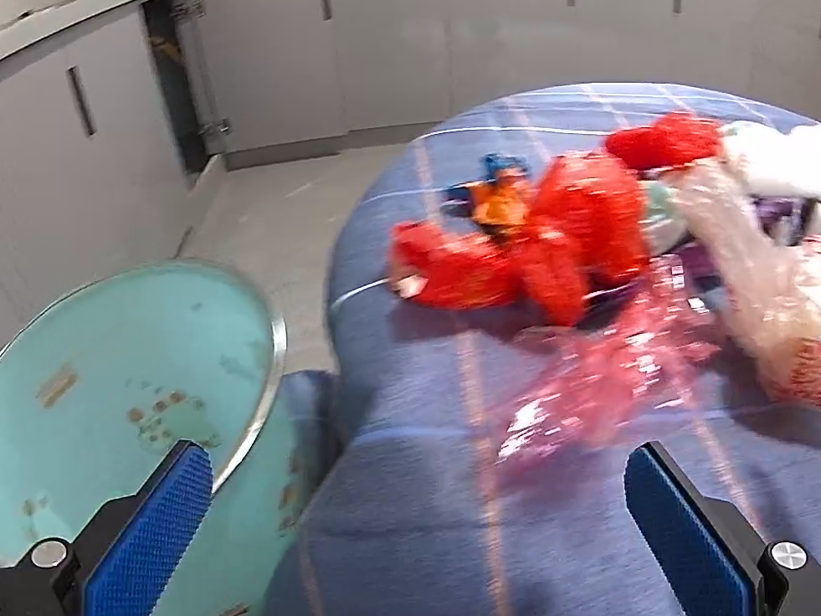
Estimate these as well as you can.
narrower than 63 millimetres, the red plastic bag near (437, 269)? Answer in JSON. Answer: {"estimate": true}
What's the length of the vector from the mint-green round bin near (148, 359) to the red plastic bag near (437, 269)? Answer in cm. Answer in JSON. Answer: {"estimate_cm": 26.3}
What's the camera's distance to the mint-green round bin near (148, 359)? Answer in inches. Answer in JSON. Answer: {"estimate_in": 13.9}
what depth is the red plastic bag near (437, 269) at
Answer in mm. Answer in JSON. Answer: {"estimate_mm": 207}
